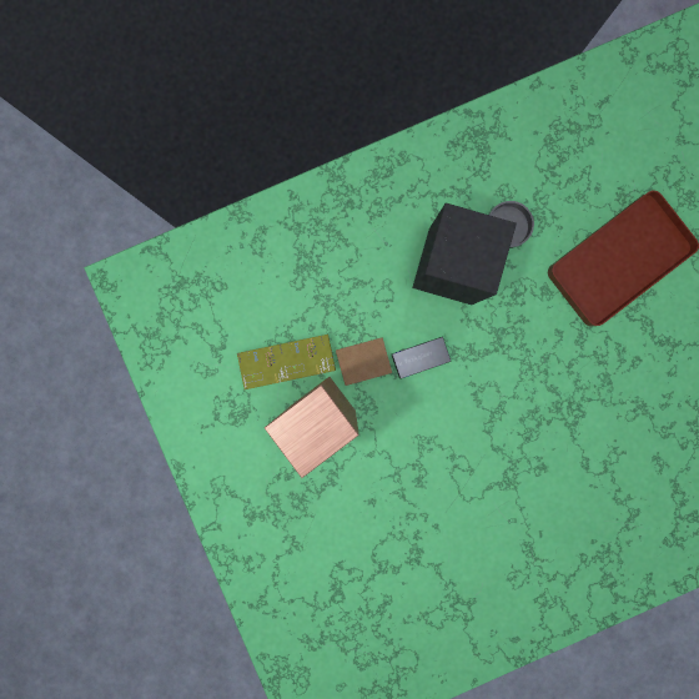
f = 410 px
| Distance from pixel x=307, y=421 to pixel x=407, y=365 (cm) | 20 cm |
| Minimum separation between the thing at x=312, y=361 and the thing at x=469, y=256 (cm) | 13 cm |
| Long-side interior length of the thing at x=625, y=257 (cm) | 17 cm |
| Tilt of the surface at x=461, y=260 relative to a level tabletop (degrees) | 0° |
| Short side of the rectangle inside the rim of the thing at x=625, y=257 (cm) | 10 cm |
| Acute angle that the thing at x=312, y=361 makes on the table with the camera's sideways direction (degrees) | 12° |
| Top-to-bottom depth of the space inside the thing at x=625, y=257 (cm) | 1 cm |
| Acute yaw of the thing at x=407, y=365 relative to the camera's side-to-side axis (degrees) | 19° |
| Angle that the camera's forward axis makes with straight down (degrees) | 1° |
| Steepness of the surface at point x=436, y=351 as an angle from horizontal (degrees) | 0° |
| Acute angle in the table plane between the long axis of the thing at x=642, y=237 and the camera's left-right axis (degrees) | 37° |
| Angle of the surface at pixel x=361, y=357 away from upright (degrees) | 90° |
